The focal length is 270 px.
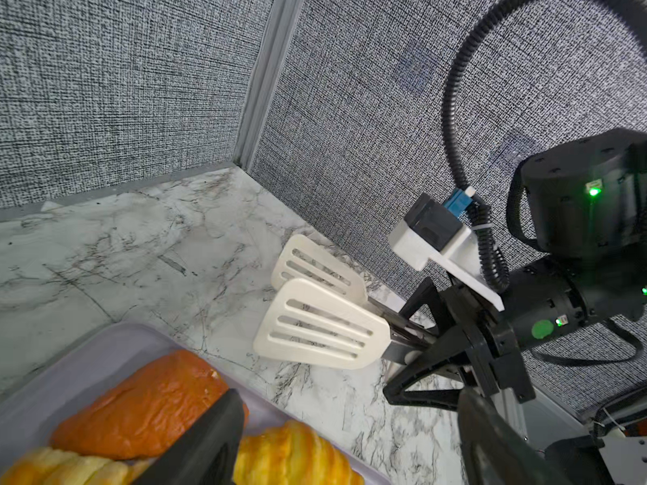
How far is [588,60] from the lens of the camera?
37.2 centimetres

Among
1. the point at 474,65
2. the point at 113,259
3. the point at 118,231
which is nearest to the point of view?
the point at 113,259

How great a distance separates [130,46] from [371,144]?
0.40 m

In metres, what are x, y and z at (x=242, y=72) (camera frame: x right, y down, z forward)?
(-0.161, -0.320, 0.572)

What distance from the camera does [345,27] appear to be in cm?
51.5

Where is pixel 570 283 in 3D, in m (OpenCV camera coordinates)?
(0.177, 0.027, 0.177)

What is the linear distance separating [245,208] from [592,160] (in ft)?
1.71

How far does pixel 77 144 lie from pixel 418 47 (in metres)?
0.55

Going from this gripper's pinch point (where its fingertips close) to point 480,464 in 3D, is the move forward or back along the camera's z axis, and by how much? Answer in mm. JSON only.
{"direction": "back", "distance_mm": 20}

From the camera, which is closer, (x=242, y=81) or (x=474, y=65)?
(x=474, y=65)

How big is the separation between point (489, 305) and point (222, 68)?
0.58 metres

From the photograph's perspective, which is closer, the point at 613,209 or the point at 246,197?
the point at 613,209

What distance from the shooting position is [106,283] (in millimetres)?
349

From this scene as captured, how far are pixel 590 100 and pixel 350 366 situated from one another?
1.721 ft

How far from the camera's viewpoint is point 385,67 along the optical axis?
0.51 meters

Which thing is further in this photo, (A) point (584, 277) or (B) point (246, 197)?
(B) point (246, 197)

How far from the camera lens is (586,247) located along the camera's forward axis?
0.16m

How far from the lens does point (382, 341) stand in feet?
0.60

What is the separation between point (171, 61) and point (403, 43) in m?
0.39

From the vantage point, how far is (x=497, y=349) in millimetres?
166

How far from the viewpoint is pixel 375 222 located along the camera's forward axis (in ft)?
2.06

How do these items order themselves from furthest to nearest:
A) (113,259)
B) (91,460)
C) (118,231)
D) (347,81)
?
(347,81) → (118,231) → (113,259) → (91,460)

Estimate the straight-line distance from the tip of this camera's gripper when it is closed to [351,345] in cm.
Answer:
8.7

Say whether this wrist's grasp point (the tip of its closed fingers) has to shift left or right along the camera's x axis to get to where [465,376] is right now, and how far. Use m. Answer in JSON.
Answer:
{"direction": "right", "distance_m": 0.100}

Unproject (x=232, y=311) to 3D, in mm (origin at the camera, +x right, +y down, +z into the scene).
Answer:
(-125, 91, 393)

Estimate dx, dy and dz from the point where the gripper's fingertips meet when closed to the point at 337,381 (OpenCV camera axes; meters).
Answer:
(0.013, 0.134, 0.291)

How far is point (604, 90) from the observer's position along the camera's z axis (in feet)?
1.23
